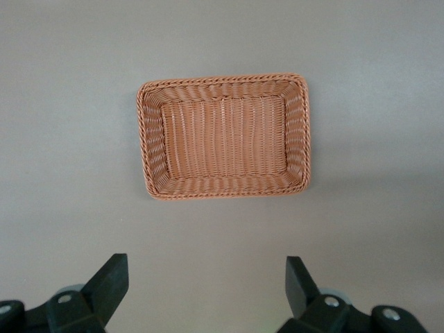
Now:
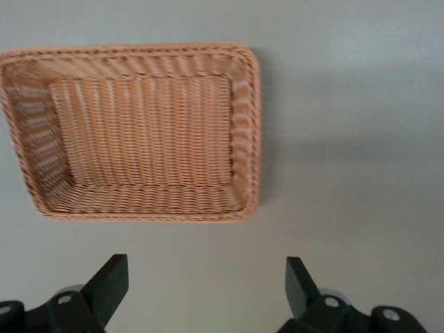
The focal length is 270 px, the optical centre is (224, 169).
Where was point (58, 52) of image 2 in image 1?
[180, 82]
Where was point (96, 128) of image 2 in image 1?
[190, 135]
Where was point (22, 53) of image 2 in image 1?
[157, 84]
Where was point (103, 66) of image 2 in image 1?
[203, 91]
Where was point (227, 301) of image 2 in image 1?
[282, 274]
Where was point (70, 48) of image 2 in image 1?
[189, 79]
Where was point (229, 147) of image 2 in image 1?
[284, 145]
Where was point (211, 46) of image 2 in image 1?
[277, 75]
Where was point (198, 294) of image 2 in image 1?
[258, 269]
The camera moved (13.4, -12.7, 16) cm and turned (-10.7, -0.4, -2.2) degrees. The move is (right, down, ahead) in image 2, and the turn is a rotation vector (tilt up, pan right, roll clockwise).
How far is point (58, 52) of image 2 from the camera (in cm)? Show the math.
Same point in image 1: (180, 82)
Lens distortion: small
Corrected for the turn = (180, 82) rotated by (10.7, 0.4, 2.2) degrees = (183, 20)
Shift in x = 183 - 58 = 125 px
Pixels from centre = 183 - 224 = -41 px
Depth = (focal length * move right - pixels from centre * move ahead) / shift = (270 * 13.4 - (-41) * 16) / 125 = (3618 - (-656)) / 125 = 4274 / 125 = 34.2 cm
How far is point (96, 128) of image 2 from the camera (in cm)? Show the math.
Same point in image 1: (190, 135)
Lens distortion: small
Corrected for the turn = (190, 135) rotated by (10.7, 0.4, 2.2) degrees = (193, 81)
Shift in x = 193 - 96 = 97 px
Pixels from centre = 193 - 224 = -31 px
Depth = (focal length * move right - pixels from centre * move ahead) / shift = (270 * 13.4 - (-31) * 16) / 97 = (3618 - (-496)) / 97 = 4114 / 97 = 42.4 cm
